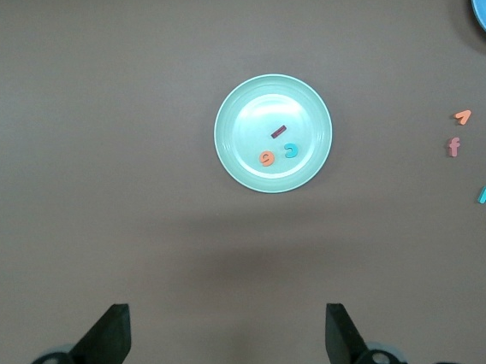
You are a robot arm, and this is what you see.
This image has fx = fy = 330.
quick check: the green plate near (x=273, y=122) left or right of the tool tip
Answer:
right
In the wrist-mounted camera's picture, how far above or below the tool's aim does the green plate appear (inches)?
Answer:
up: 5.3 inches
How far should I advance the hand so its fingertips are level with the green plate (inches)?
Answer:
16.5 inches
